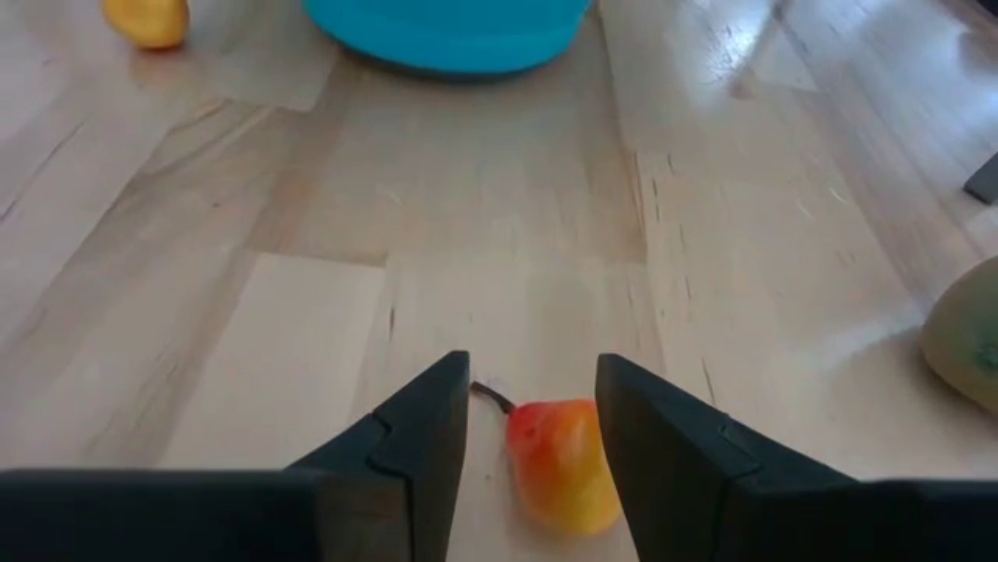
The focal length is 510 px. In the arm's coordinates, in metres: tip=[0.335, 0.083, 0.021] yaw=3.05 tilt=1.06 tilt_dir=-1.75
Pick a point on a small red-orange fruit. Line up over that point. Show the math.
Small red-orange fruit: at (557, 459)
Spot straight below the gripper: (525, 413)
Gap right in the picture ≈ 0.005 m
Gap up in the picture ≈ -0.014 m
Picture right, in the arm's axes = (cos(yaw), sin(yaw)) = (cos(3.05), sin(3.05)) = (-0.996, 0.091)
Picture up, in the arm's axes = (-sin(yaw), cos(yaw)) = (-0.091, -0.996)
Move = gap right × picture right + gap up × picture up = 0.005 × (-0.996, 0.091) + (-0.014) × (-0.091, -0.996) = (-0.004, 0.014) m
Goal = tip + move = (0.335, 0.083) + (-0.004, 0.014) = (0.331, 0.097) m
Length of the move = √((-0.004)² + 0.014²) = 0.015 m
Lined up before moving (within 0.02 m)? 0.015 < 0.02, so yes
